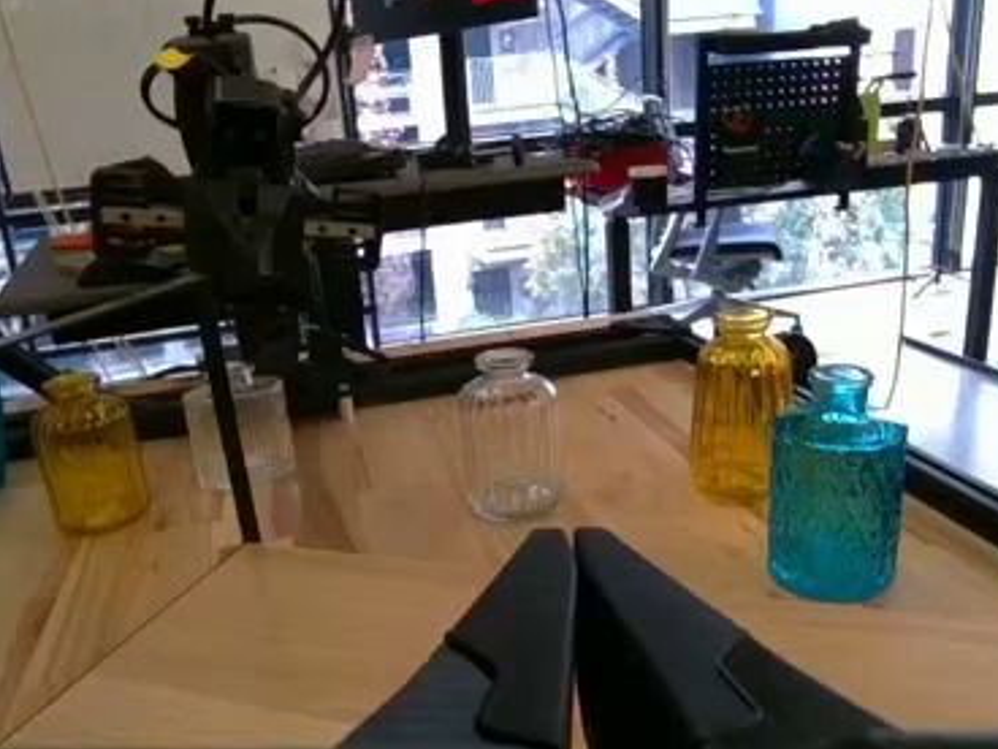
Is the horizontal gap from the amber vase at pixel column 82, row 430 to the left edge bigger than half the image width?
no
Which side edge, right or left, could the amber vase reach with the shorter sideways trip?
left
